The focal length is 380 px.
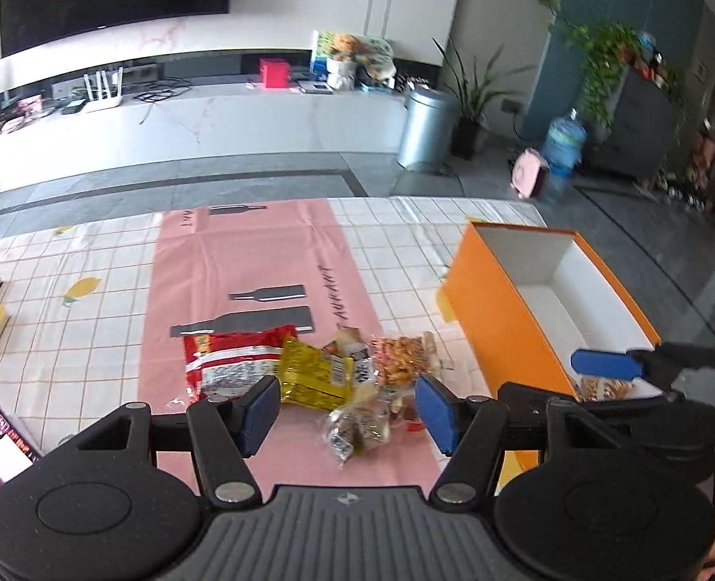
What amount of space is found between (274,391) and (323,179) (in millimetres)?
1564

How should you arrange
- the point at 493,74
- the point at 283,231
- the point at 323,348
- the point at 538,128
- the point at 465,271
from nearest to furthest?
the point at 323,348 < the point at 465,271 < the point at 283,231 < the point at 493,74 < the point at 538,128

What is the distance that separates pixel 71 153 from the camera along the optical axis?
4.249 feet

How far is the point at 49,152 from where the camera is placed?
1240 millimetres

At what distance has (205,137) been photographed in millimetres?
1538

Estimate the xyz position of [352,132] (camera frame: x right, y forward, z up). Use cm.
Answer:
(-1.9, 177.0, 79.1)

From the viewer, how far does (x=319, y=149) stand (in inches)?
70.10

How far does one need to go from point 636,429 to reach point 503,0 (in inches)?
96.86

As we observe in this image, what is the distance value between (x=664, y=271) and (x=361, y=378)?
2158mm

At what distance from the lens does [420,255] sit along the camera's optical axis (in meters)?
0.59

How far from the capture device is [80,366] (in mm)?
344

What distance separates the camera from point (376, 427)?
0.32m

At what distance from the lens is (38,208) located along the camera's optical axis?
3.864 ft

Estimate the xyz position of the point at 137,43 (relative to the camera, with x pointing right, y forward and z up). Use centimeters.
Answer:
(-104.2, 128.3, 119.0)

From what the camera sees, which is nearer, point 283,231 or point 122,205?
point 283,231

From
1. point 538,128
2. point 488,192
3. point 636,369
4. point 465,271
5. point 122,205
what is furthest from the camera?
point 538,128

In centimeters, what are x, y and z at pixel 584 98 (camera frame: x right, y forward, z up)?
(165.7, 211.6, 139.1)

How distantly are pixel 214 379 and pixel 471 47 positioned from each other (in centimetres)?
227.5

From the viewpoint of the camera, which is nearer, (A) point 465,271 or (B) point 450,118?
(A) point 465,271

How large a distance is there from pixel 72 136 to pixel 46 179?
0.27 meters

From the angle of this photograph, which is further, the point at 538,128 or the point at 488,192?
the point at 538,128

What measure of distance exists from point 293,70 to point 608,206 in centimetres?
213.2

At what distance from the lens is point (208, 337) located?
0.37 m
